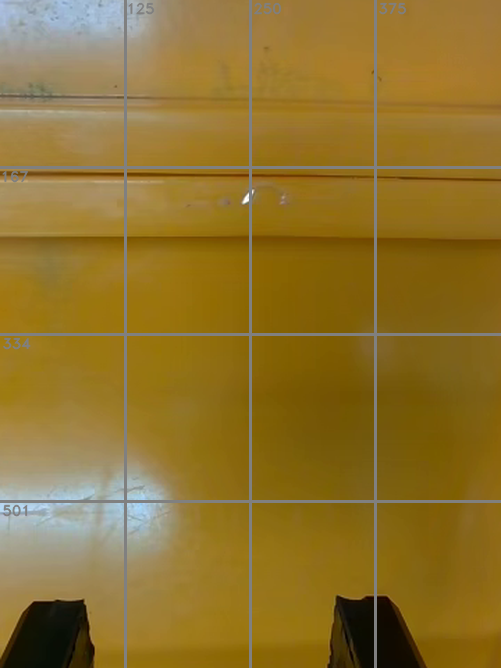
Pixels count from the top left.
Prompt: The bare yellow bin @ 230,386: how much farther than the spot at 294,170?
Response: around 9.2 centimeters

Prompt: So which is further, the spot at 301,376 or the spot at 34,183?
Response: the spot at 301,376

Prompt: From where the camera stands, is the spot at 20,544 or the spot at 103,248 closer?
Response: the spot at 103,248

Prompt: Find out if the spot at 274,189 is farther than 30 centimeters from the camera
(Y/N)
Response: N

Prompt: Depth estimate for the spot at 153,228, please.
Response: around 14.0 centimeters

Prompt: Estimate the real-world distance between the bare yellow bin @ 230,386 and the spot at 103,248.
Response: around 7.6 centimeters

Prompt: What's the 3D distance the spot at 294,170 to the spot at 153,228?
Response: around 3.8 centimeters

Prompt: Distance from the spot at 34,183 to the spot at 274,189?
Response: around 6.0 centimeters

